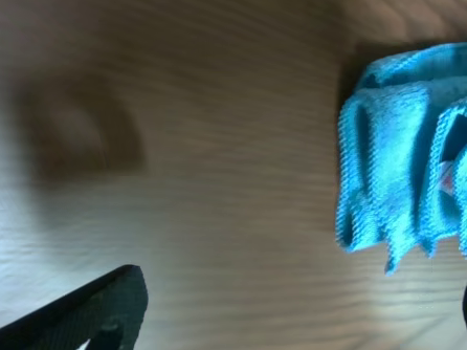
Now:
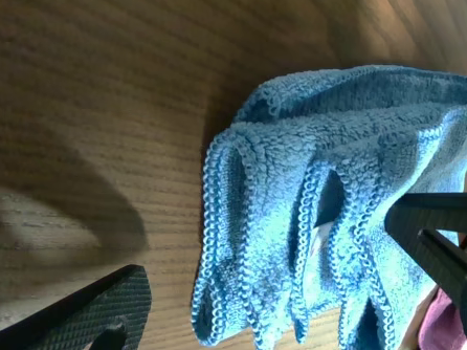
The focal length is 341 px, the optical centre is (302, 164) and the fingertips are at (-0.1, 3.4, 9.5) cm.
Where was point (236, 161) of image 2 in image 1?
[362, 116]
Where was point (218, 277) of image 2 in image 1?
[353, 199]
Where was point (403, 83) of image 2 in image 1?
out of view
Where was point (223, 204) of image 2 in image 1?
[354, 147]
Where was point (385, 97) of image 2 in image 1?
[461, 69]
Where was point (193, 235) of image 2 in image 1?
[331, 176]
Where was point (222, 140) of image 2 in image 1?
[350, 102]
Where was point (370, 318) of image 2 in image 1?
out of view
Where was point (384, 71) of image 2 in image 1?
[456, 47]
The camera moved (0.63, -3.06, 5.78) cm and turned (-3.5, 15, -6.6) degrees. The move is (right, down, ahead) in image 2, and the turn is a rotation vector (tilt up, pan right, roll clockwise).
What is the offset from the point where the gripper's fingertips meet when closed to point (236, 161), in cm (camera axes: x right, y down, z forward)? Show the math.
Same point in image 1: (362, 116)
Lens distortion: small
Without the rotation = (362, 116) rotated by (3.5, -15, 6.6) degrees = (279, 97)
Shift in y = 97 − 161 = -64 px
Pixels from centre = 97 − 164 = -67 px
Depth = (focal length × move down − pixels from centre × move ahead) ÷ shift = (341 × (-3.06) − (-67) × 5.78) ÷ (-64) = (-1043.46 − (-387.26)) ÷ (-64) = -656.2 ÷ (-64) = 10.3 cm
Right of the camera = (x − centre x) × depth ÷ focal length = (236 − 302) × 10.3 ÷ 341 = -2.0 cm
Down from the camera = (y − centre y) × depth ÷ focal length = (161 − 164) × 10.3 ÷ 341 = -0.1 cm
From the fingertips = (right, down, depth) − fingertips = (-2.0, -0.1, 10.3) − (-0.1, 3.4, 9.5) = (-1.9, -3.5, 0.8) cm
Between the fingers? no
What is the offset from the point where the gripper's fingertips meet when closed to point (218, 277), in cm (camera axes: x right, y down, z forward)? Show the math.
Same point in image 1: (353, 199)
Lens distortion: small
Without the rotation = (353, 199) rotated by (3.5, -15, 6.6) degrees = (260, 178)
Shift in y = 178 − 277 = -99 px
Pixels from centre = 178 − 164 = 14 px
Depth = (focal length × move down − pixels from centre × move ahead) ÷ shift = (341 × (-3.06) − 14 × 5.78) ÷ (-99) = (-1043.46 − 80.92) ÷ (-99) = -1124.38 ÷ (-99) = 11.4 cm
Right of the camera = (x − centre x) × depth ÷ focal length = (218 − 302) × 11.4 ÷ 341 = -2.8 cm
Down from the camera = (y − centre y) × depth ÷ focal length = (277 − 164) × 11.4 ÷ 341 = 3.8 cm
From the fingertips = (right, down, depth) − fingertips = (-2.8, 3.8, 11.4) − (-0.1, 3.4, 9.5) = (-2.7, 0.4, 1.9) cm
Between the fingers? maybe
